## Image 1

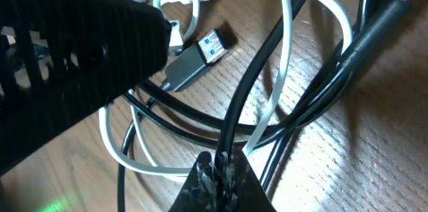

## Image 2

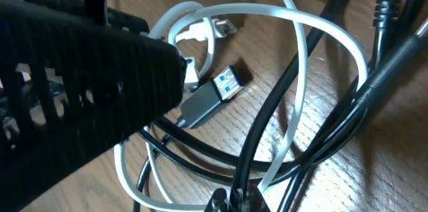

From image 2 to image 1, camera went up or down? Down
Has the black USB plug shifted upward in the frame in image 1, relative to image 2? Yes
